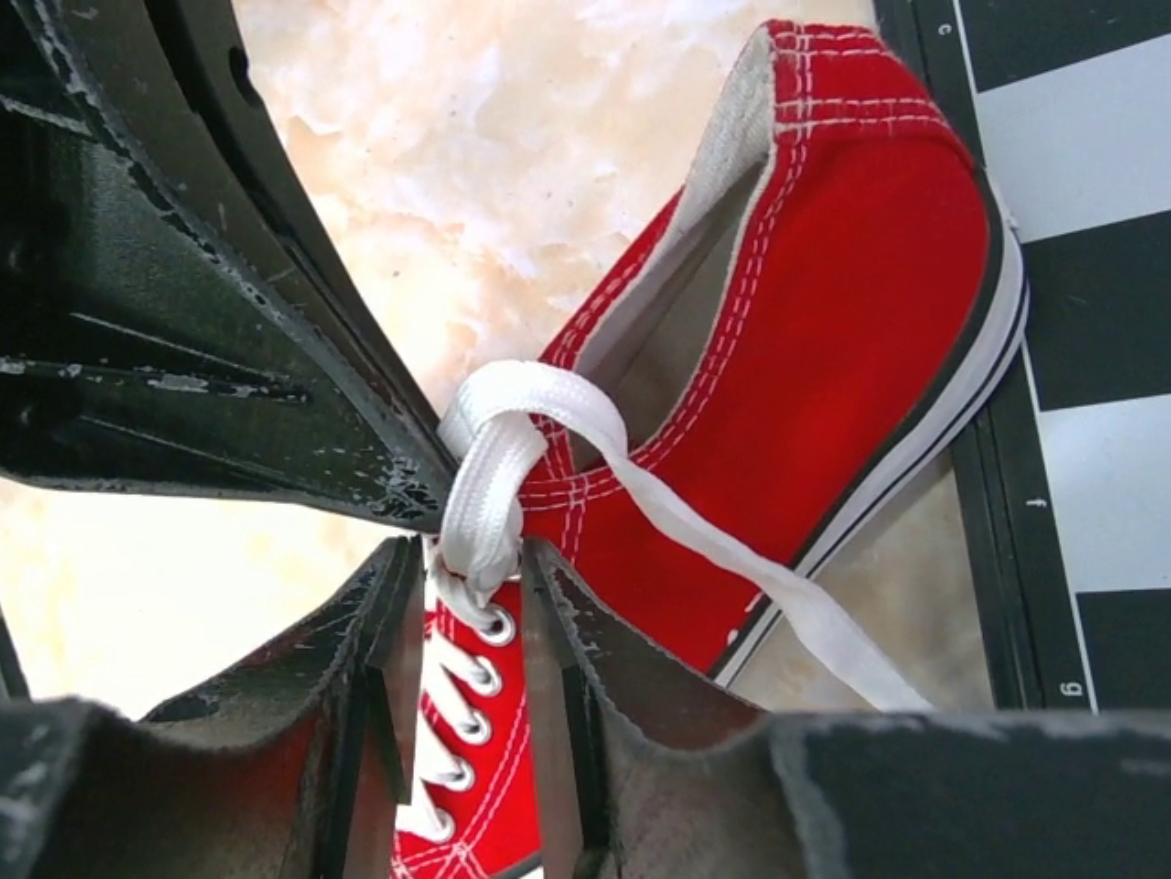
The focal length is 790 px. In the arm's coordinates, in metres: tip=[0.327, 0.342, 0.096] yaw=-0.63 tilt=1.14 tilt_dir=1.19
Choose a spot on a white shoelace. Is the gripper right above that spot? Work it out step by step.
White shoelace: pixel (516, 389)
Where the gripper would land: (466, 554)
Offset right in the image ~ 0.016 m
Offset up in the image ~ 0.027 m
Image right, in the arm's axes = (cos(yaw), sin(yaw)) = (cos(-0.63), sin(-0.63)) = (0.808, -0.589)
Image up, in the arm's axes = (-sin(yaw), cos(yaw)) = (0.589, 0.808)
Move = offset right * image right + offset up * image up = 0.016 * (0.808, -0.589) + 0.027 * (0.589, 0.808) = (0.029, 0.012) m
Target = tip + move = (0.327, 0.342) + (0.029, 0.012) = (0.356, 0.354) m
Distance to move = sqrt(0.029**2 + 0.012**2) = 0.031 m
Lined up (within 0.02 m)? 0.031 >= 0.02, so no
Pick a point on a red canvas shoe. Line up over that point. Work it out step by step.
Red canvas shoe: pixel (791, 334)
Where the gripper would land: (466, 554)
Offset right in the image ~ 0.060 m
Offset up in the image ~ 0.037 m
Image right, in the arm's axes = (cos(yaw), sin(yaw)) = (cos(-0.63), sin(-0.63)) = (0.808, -0.589)
Image up, in the arm's axes = (-sin(yaw), cos(yaw)) = (0.589, 0.808)
Move = offset right * image right + offset up * image up = 0.060 * (0.808, -0.589) + 0.037 * (0.589, 0.808) = (0.070, -0.005) m
Target = tip + move = (0.327, 0.342) + (0.070, -0.005) = (0.397, 0.337) m
Distance to move = sqrt(0.070**2 + (-0.005)**2) = 0.070 m
Already lined up (within 0.02 m)? 0.070 >= 0.02, so no
